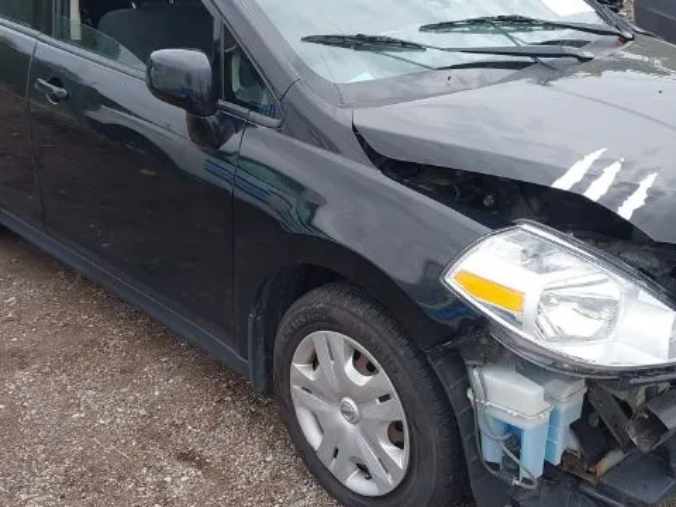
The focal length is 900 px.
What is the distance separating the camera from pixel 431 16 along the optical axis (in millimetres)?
2911

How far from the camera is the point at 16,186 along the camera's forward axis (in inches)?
148

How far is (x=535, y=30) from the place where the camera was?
3.04 metres

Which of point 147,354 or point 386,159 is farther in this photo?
point 147,354

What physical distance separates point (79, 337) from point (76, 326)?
3.9 inches

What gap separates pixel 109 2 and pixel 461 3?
1.35m

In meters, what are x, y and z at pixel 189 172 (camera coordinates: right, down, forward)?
(-0.46, -0.25, 2.78)

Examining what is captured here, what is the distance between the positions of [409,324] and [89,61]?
1650 mm

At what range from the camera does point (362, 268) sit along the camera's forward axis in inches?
90.7

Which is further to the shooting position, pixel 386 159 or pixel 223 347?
pixel 223 347

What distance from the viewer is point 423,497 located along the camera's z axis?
7.96 feet

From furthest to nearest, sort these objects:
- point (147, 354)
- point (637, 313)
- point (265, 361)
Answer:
point (147, 354) > point (265, 361) > point (637, 313)

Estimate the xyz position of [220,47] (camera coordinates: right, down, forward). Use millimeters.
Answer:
(-353, -620, 2676)

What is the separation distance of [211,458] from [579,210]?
145 centimetres

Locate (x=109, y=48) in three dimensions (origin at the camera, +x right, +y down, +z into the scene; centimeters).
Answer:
(-81, -73, 317)

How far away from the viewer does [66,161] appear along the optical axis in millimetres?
3339

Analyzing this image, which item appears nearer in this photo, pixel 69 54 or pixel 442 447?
pixel 442 447

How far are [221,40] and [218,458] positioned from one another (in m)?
1.33

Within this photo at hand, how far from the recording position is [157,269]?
3107mm

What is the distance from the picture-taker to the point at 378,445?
2.50m

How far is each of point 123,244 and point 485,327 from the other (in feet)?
5.18

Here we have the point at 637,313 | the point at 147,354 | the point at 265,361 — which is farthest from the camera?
the point at 147,354

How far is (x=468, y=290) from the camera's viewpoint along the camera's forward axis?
212cm
